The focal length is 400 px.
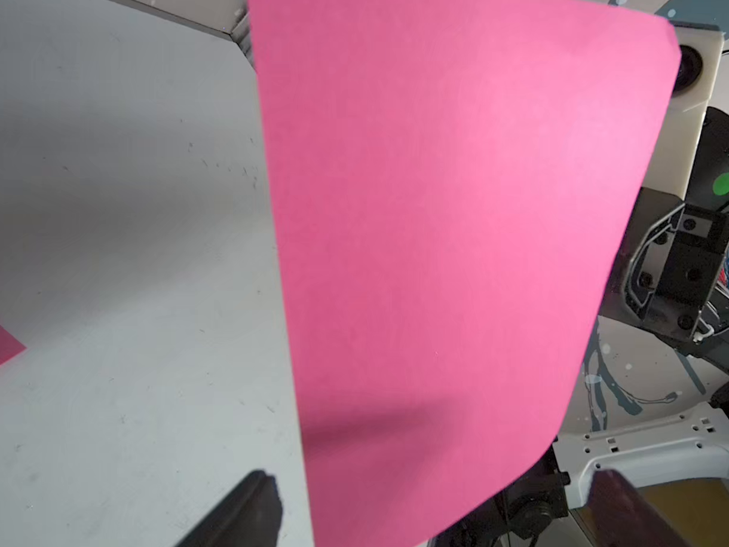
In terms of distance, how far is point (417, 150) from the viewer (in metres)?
0.072

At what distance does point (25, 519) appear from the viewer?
258 millimetres

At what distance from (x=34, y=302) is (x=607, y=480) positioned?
358 millimetres

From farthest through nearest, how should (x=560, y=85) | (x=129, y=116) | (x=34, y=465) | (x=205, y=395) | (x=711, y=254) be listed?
(x=129, y=116) > (x=205, y=395) > (x=34, y=465) > (x=711, y=254) > (x=560, y=85)

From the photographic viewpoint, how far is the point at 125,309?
357 mm

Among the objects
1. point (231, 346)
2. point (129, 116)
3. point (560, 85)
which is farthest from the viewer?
point (129, 116)

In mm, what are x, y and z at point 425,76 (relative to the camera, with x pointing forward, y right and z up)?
(67, 11, 31)

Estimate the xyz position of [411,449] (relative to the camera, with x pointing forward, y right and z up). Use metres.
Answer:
(0.113, 0.014, -0.046)

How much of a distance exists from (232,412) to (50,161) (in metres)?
0.244

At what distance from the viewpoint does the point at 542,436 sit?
141 millimetres

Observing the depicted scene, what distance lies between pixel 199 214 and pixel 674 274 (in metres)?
0.442

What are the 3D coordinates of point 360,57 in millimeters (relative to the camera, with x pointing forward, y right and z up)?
(63, 0, 31)

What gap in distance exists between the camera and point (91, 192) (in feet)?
1.284

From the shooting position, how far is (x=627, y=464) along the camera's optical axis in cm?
40.0

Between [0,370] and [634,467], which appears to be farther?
[634,467]

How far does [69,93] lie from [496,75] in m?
0.482

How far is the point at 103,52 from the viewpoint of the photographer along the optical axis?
492 mm

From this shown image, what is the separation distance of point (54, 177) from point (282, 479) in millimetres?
300

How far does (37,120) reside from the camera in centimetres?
39.1

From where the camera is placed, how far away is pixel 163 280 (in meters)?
0.394

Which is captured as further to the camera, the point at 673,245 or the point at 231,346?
the point at 231,346

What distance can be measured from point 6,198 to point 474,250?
0.377 m
